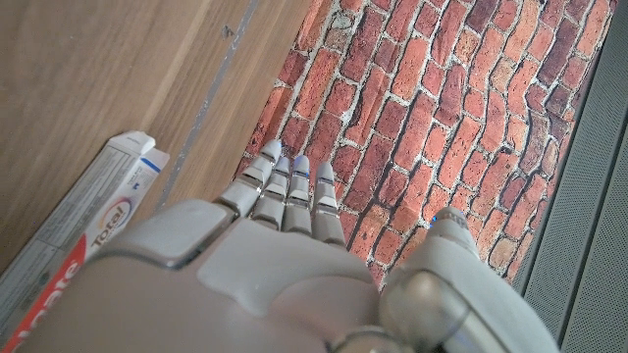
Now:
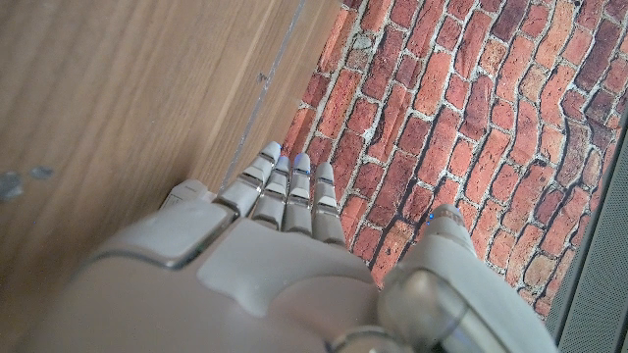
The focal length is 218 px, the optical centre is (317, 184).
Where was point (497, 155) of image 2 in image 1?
[469, 142]
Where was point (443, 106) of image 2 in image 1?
[419, 91]
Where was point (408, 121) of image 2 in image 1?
[386, 104]
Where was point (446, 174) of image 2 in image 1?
[421, 159]
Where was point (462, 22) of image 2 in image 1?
[439, 9]
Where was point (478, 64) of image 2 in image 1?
[453, 52]
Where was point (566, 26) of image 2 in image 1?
[532, 23]
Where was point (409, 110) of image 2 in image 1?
[387, 93]
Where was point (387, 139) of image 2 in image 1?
[364, 122]
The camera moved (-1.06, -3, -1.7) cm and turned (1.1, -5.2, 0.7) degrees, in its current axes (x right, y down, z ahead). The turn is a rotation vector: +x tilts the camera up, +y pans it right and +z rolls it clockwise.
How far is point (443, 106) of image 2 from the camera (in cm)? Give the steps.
Same point in image 1: (419, 91)
Lens distortion: small, but non-square pixels can throw off triangulation
Depth ≈ 56.6 cm
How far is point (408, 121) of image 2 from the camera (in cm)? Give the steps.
Same point in image 1: (386, 104)
Lens distortion: small, but non-square pixels can throw off triangulation
Depth ≈ 56.0 cm
